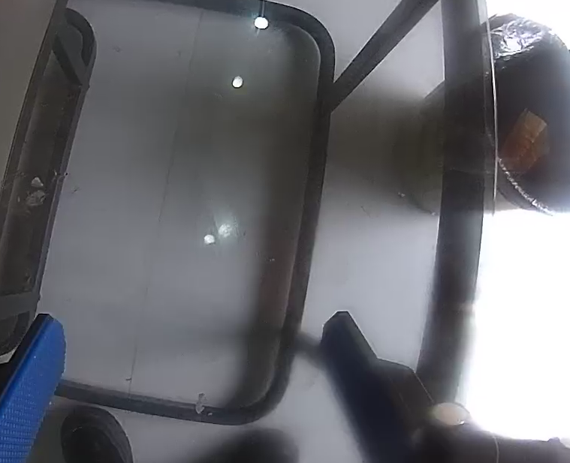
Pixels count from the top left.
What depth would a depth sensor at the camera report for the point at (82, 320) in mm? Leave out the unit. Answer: 636
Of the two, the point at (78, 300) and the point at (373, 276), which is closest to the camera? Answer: point at (78, 300)
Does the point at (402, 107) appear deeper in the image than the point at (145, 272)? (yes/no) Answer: yes
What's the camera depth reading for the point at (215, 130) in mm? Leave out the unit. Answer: 707
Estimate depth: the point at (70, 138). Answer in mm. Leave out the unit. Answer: 644
